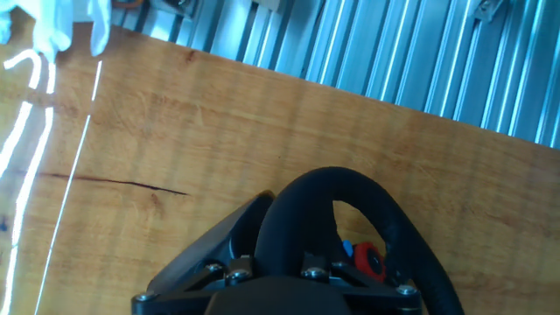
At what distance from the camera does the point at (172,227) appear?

approximately 45 centimetres

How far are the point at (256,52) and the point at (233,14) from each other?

approximately 5 centimetres

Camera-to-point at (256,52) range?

approximately 47 centimetres

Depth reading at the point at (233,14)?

approximately 47 centimetres

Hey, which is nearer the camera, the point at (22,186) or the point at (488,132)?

the point at (22,186)

